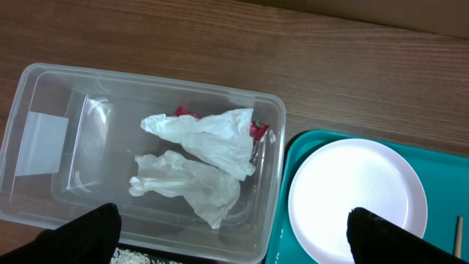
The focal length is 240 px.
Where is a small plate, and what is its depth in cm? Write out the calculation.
Position in the image: (354, 174)
Edges: (290, 222), (416, 175)
Apparent span = √((416 − 290)² + (222 − 175)²) = 134 px
True span ≈ 18.5 cm
Depth = focal length × true span ÷ apparent span = 240 × 18.5 ÷ 134 = 33.1 cm
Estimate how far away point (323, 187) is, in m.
0.344
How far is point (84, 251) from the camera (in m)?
0.074
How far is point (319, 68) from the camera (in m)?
0.368
